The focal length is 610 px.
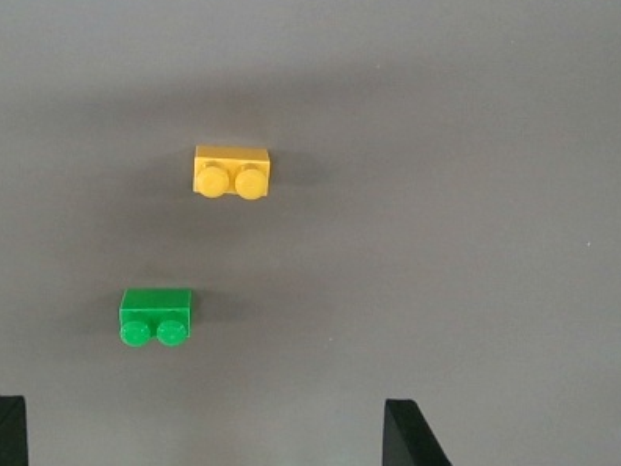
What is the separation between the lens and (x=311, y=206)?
22.17 inches

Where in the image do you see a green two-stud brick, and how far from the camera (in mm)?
(157, 317), 542 mm

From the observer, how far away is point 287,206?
55.9 centimetres

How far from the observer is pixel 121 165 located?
0.519 meters

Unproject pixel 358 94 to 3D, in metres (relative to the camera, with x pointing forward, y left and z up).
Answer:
(0.527, -0.041, 0.120)

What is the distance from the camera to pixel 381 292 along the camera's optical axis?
0.612 m

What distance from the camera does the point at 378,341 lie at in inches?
25.01

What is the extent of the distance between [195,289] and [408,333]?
0.220 metres

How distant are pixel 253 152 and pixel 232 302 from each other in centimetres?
15.6

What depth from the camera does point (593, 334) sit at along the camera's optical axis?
67.1cm

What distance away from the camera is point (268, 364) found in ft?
2.060

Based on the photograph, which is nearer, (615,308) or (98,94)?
(98,94)

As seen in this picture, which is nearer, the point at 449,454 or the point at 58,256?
the point at 58,256

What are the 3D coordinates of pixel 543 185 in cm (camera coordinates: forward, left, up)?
(59.0, -21.6, 4.5)

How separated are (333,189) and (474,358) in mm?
247

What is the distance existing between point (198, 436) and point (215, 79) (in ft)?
1.245

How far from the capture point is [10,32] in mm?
459

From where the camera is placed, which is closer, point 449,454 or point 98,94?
point 98,94
